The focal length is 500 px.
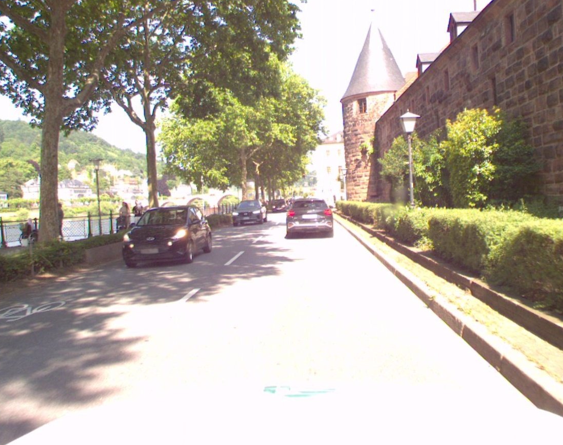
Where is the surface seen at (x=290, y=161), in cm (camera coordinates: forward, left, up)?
(7900, -161, 972)

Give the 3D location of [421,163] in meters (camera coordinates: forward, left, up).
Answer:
(24.14, -6.93, 2.87)

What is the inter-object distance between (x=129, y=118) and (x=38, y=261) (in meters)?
14.6

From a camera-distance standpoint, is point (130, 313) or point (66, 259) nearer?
point (130, 313)

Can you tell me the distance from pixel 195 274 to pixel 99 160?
14739 millimetres

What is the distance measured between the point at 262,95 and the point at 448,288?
22.8m

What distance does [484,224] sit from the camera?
21.3 ft

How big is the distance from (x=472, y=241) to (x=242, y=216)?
25.5m

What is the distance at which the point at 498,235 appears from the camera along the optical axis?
6313mm

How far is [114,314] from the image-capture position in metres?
7.10

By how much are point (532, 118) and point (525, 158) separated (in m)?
1.45

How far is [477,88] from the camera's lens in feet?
72.2

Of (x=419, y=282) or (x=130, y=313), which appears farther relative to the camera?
(x=419, y=282)

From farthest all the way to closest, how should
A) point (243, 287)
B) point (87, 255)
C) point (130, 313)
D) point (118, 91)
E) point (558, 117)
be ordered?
point (118, 91) → point (558, 117) → point (87, 255) → point (243, 287) → point (130, 313)

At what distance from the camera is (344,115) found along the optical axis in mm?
52799

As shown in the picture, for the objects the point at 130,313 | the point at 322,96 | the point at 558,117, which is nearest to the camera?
the point at 130,313

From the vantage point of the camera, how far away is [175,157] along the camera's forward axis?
193ft

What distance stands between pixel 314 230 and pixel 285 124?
34.6m

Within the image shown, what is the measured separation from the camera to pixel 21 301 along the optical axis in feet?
29.1

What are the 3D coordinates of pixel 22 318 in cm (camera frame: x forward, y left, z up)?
(735, 371, -135)

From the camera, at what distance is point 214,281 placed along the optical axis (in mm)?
9527

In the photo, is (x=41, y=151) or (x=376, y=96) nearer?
(x=41, y=151)

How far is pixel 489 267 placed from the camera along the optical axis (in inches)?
258
